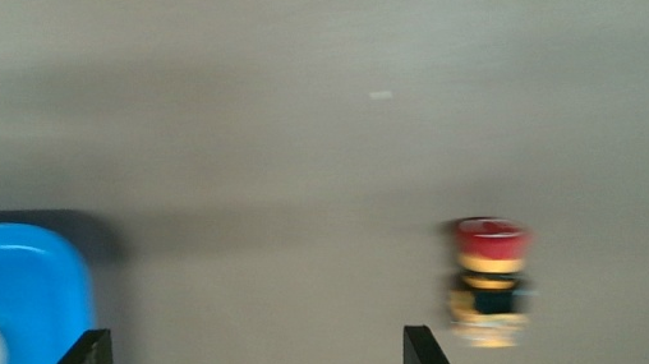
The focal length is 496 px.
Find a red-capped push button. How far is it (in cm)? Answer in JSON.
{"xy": [489, 276], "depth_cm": 30.4}
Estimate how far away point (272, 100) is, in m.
0.300
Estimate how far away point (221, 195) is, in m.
0.308
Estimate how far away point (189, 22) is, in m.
0.287
